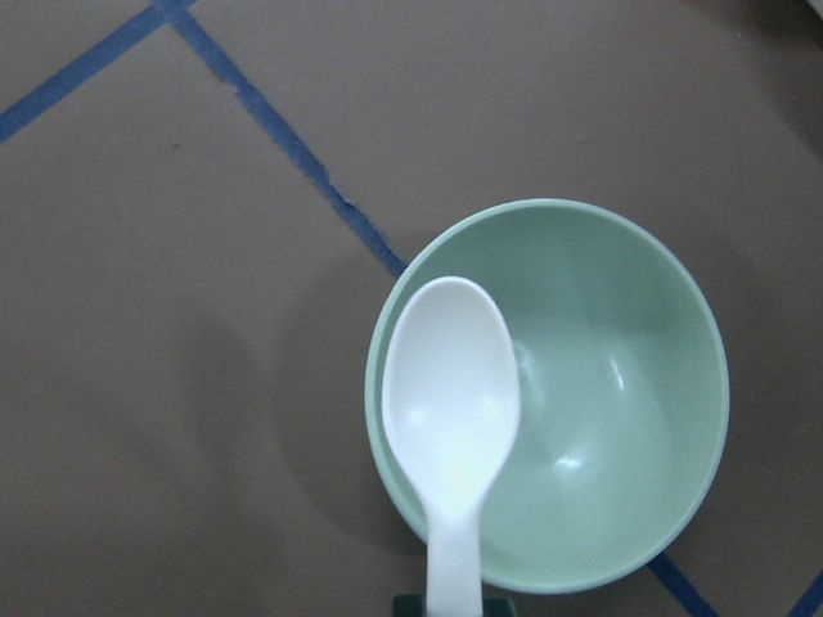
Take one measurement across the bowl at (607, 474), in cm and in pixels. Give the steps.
Real span ≈ 13.9 cm
Edge pixels: (547, 199), (547, 591)
Apparent span = 591 − 199 = 392 px
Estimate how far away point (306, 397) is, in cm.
25.2
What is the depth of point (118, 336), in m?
0.24
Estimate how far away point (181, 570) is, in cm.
23.9
